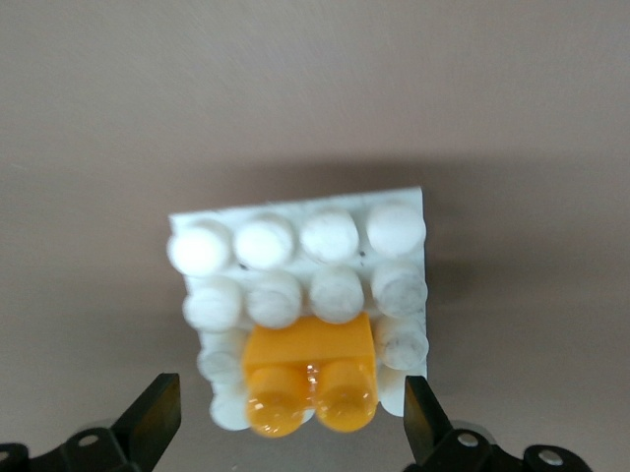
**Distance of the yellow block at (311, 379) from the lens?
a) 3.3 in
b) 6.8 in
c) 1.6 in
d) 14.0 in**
b

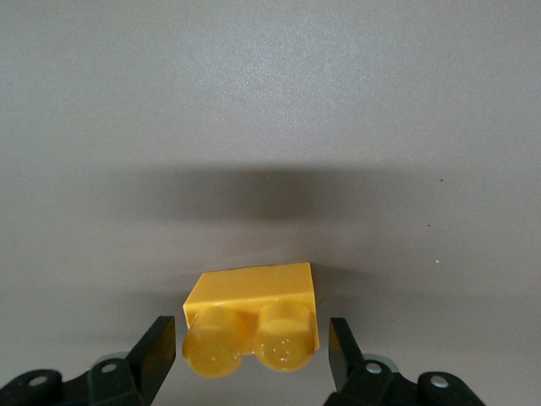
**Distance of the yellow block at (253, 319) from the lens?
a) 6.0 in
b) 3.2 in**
a

